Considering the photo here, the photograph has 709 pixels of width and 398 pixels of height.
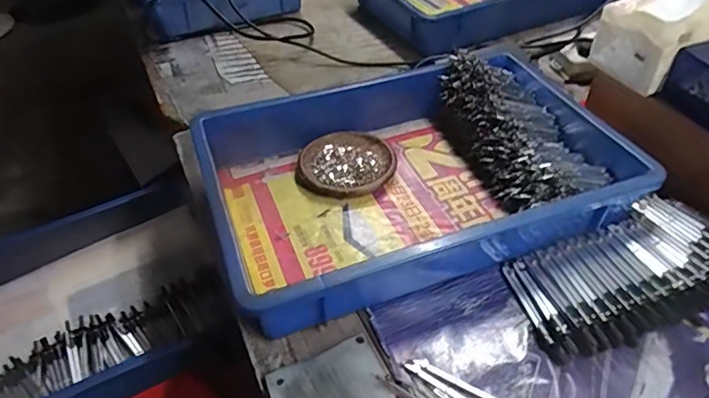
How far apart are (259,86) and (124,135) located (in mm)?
838

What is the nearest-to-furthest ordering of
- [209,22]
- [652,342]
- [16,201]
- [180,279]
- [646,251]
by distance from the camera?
[652,342] < [646,251] < [180,279] < [209,22] < [16,201]

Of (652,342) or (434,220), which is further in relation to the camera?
(434,220)

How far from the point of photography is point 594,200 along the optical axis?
1.576ft

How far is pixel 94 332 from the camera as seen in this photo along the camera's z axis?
620 millimetres

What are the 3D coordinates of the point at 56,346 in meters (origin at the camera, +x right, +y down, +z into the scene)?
(-0.355, 0.176, 0.610)

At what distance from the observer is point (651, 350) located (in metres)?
0.445

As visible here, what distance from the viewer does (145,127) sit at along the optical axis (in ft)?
4.572

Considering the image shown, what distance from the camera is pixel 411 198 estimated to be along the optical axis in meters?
0.580

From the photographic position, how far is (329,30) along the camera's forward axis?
2.829ft

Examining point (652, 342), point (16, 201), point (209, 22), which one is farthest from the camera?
point (16, 201)

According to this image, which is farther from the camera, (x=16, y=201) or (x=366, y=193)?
(x=16, y=201)

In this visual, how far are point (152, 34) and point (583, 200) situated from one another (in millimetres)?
731

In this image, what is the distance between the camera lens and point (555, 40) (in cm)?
77.5

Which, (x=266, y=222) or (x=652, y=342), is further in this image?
(x=266, y=222)

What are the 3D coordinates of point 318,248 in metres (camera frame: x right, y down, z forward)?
(-0.037, 0.051, 0.525)

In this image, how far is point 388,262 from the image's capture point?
43.0 centimetres

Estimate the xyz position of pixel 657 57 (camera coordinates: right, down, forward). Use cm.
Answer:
(31.1, -14.5, 51.7)

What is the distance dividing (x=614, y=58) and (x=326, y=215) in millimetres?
363

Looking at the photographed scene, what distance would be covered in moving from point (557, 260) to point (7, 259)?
689 mm

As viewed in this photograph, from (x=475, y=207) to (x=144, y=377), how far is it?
0.417 m

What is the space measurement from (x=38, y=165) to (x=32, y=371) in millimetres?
1055

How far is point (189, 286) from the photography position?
67.9cm
